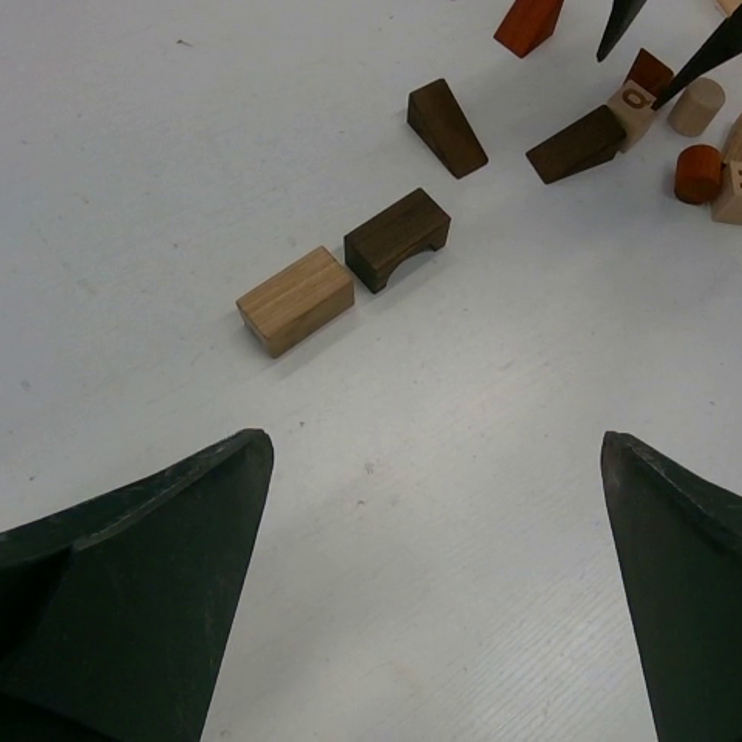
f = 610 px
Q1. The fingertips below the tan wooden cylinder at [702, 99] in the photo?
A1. yes

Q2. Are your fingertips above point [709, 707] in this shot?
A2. yes

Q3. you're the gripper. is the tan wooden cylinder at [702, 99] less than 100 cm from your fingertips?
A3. yes

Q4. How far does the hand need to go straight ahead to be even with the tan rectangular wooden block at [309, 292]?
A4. approx. 16.6 cm

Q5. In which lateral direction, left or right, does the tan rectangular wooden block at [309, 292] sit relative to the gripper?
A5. left

